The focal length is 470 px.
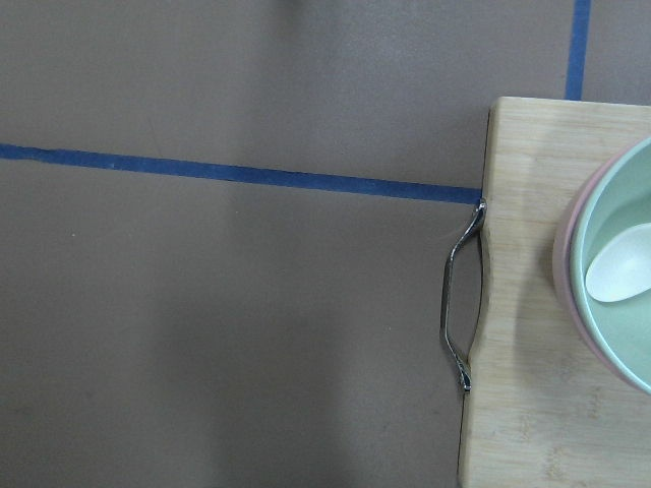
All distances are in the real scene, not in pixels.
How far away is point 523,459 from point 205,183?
0.852ft

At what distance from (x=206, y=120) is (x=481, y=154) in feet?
0.582

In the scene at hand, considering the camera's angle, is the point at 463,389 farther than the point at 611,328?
Yes

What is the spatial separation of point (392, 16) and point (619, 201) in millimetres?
175

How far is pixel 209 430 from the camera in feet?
1.005

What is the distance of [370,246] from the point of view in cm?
30.1

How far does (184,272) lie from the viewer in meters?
0.307

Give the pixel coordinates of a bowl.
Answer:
(594, 226)

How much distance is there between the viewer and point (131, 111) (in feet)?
1.012

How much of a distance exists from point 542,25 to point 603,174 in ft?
0.428

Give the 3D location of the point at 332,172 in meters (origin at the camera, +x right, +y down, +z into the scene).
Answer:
(0.003, -0.045, 0.302)

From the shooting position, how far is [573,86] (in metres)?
0.294

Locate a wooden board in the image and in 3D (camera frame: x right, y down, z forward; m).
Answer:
(539, 306), at (0.127, 0.038, 0.280)

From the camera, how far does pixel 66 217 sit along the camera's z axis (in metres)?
0.311

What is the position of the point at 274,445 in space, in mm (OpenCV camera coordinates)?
(-34, 132, 304)

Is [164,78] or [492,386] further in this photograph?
[164,78]

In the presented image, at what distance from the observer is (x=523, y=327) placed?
0.281m

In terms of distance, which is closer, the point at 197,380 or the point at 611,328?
the point at 611,328

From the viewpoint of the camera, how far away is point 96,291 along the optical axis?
310 millimetres
